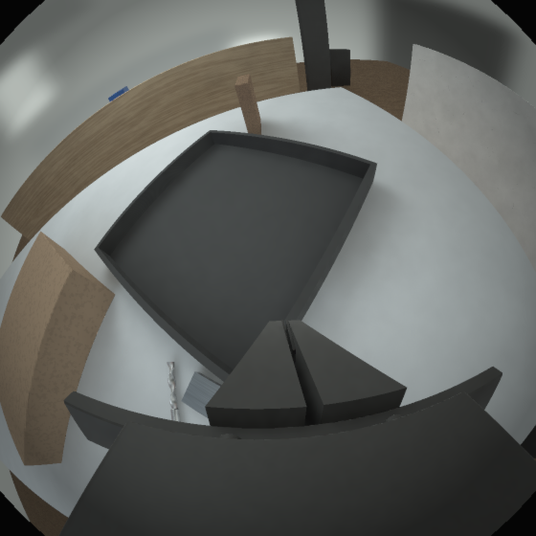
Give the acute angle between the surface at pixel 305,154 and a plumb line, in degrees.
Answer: 0
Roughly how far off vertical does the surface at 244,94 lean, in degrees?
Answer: 0
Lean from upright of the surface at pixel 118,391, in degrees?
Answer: 90
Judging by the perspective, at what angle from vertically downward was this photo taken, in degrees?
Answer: 28
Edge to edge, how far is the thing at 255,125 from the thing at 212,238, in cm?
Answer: 2.1
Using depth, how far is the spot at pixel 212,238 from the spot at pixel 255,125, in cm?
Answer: 16.8
